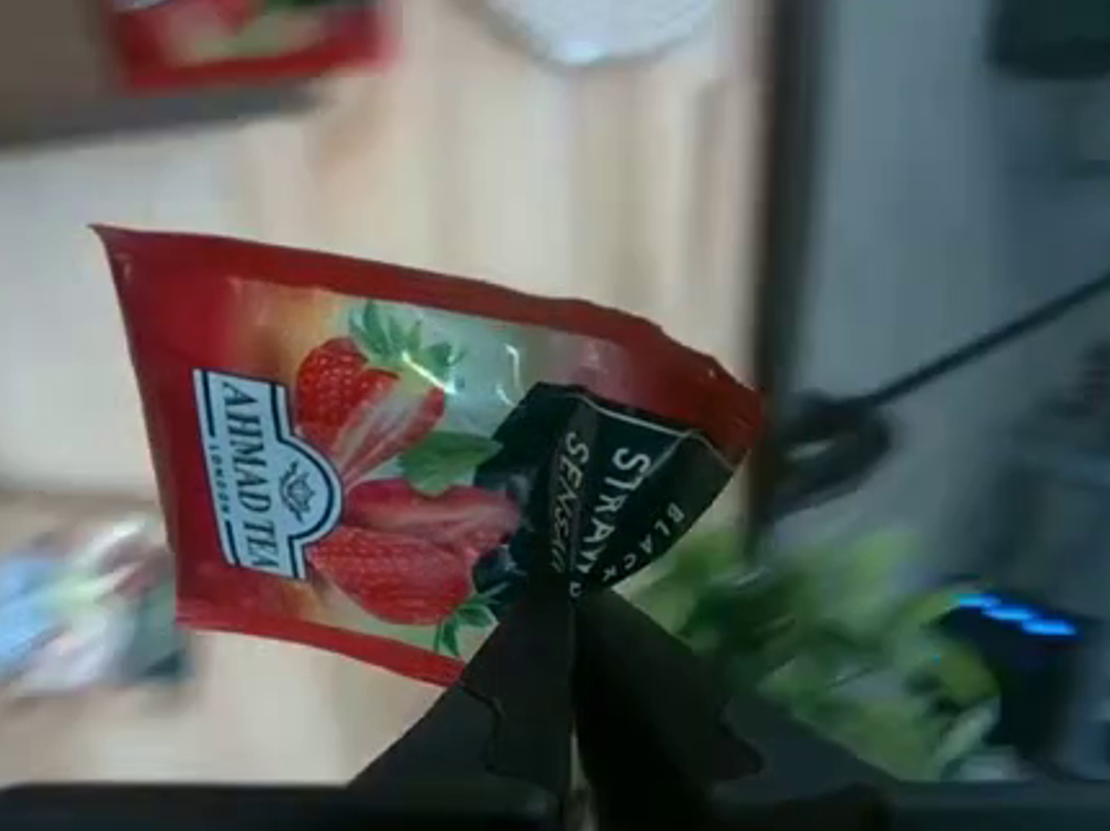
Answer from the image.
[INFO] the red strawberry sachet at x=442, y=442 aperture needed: 7 centimetres
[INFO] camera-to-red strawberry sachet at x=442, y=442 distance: 10 centimetres
